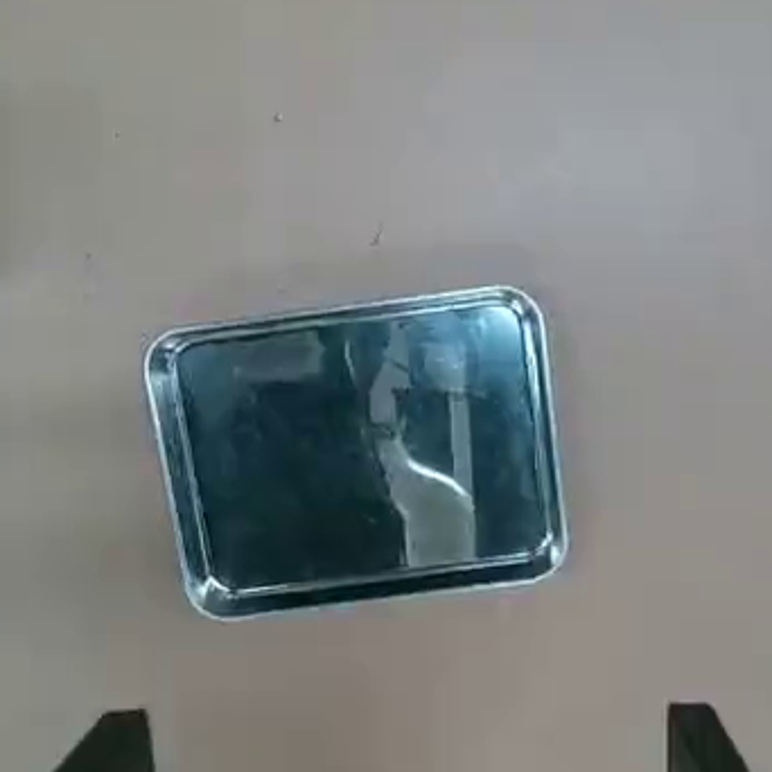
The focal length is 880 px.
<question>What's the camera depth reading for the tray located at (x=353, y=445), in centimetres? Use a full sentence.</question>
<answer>The depth of the tray located at (x=353, y=445) is 59.8 centimetres.</answer>
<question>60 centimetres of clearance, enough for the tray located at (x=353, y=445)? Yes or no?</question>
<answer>Yes</answer>
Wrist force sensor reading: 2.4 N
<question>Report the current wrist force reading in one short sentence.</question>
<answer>The wrist force sensor reads 2.4 N.</answer>
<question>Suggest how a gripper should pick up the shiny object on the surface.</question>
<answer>Grip it by its raised rim.</answer>
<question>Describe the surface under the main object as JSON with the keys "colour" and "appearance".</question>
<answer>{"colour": "greyish-beige", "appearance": "plain and flat"}</answer>
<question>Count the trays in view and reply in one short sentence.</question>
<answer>There is one tray.</answer>
